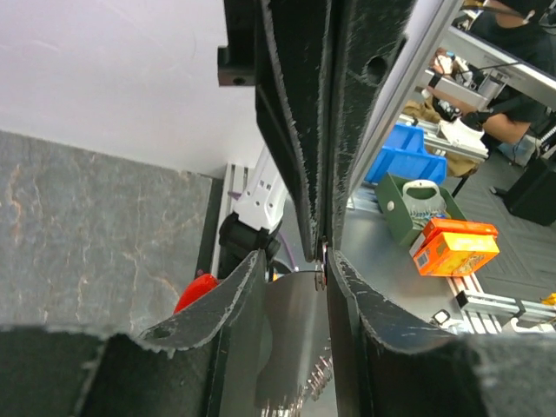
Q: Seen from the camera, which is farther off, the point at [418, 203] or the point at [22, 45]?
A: The point at [418, 203]
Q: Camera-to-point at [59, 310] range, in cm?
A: 52.1 cm
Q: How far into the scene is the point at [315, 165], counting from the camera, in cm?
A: 13.9 cm
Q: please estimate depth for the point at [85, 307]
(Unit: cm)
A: 53.3 cm
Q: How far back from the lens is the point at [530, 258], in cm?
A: 242.5 cm
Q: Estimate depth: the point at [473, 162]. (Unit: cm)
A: 143.7 cm
